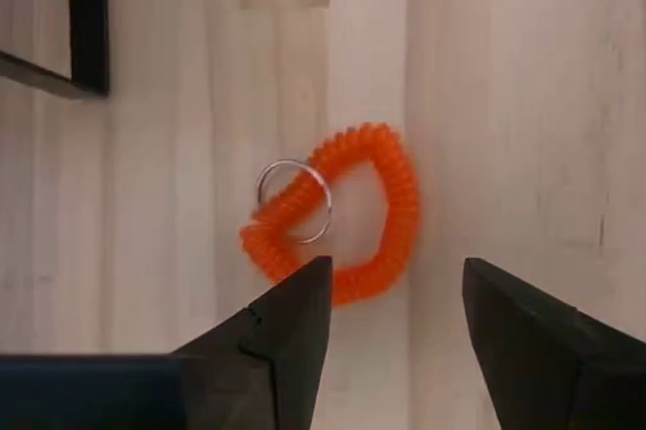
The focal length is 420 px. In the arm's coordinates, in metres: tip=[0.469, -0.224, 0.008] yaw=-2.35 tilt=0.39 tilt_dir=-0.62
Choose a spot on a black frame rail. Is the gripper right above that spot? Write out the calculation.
Black frame rail: at (85, 85)
Going straight down, the gripper lands at: (406, 268)
Offset right in the image ≈ -0.097 m
Offset up in the image ≈ 0.054 m
Image right, in the arm's axes = (cos(yaw), sin(yaw)) = (cos(-2.35), sin(-2.35)) = (-0.703, -0.711)
Image up, in the arm's axes = (-sin(yaw), cos(yaw)) = (0.711, -0.703)
Move = offset right · image right + offset up · image up = -0.097 · (-0.703, -0.711) + 0.054 · (0.711, -0.703) = (0.107, 0.031) m
Goal = tip + move = (0.469, -0.224) + (0.107, 0.031) = (0.576, -0.193) m
Length of the move = √(0.107² + 0.031²) = 0.111 m
Lined up (within 0.02 m)? 0.111 ≥ 0.02, so no
